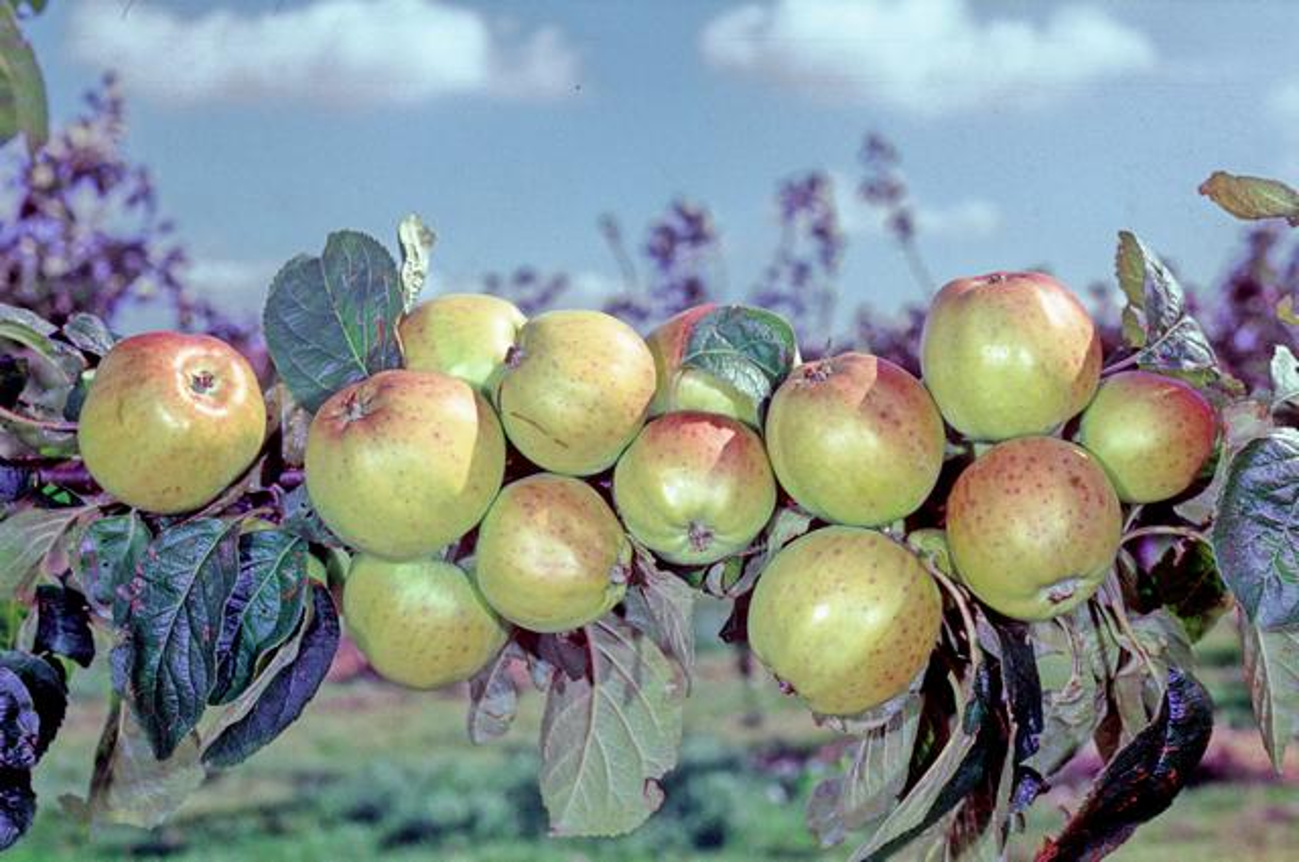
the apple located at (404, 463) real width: 0.070 metres.
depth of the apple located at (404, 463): 0.713 metres.
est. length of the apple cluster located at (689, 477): 0.388 metres.
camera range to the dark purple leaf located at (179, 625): 0.736 metres.
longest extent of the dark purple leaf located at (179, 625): 0.084 metres.
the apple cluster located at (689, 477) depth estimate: 0.720 metres.
